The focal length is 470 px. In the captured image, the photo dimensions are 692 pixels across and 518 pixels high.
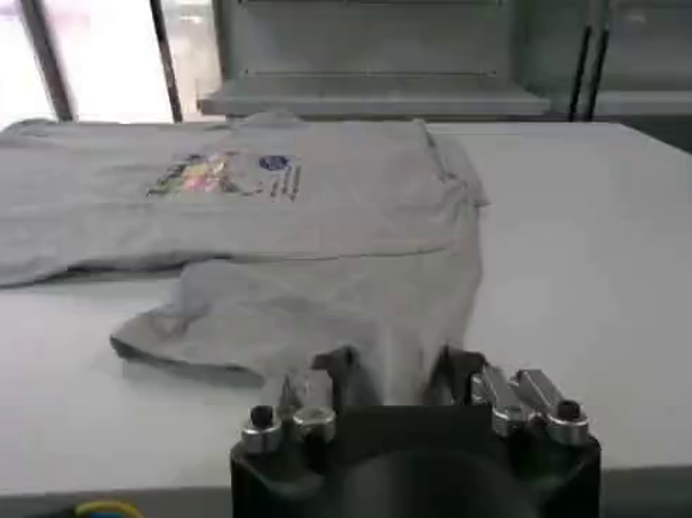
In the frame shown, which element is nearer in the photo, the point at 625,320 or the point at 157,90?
the point at 625,320

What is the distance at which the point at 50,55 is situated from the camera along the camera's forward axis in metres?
1.781

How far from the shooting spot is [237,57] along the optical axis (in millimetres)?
1500

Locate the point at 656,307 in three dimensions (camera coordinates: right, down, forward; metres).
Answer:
(0.225, 0.035, 0.317)

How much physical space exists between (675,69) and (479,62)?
575 millimetres

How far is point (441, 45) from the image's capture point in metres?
1.448

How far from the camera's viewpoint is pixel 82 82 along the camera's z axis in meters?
1.830

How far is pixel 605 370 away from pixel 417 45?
4.580 feet

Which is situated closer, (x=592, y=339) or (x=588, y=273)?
(x=592, y=339)

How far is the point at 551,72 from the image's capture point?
1.188 metres

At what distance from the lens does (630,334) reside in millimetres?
294

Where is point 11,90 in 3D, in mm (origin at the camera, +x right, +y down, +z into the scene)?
(-1262, -638, 1895)

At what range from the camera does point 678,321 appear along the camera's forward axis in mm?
303

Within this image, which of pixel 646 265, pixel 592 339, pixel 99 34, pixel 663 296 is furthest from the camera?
pixel 99 34

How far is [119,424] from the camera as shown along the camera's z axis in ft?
0.814

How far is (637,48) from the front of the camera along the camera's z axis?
1.279m

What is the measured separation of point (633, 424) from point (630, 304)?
0.119 meters

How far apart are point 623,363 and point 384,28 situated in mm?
1399

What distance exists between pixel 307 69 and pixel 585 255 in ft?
4.344

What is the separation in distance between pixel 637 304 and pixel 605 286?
0.091ft

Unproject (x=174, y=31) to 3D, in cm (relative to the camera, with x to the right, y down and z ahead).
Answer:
(-59.4, -79.1, 169.1)

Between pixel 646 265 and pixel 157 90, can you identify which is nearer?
pixel 646 265

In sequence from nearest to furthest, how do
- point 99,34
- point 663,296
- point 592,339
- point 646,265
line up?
point 592,339, point 663,296, point 646,265, point 99,34
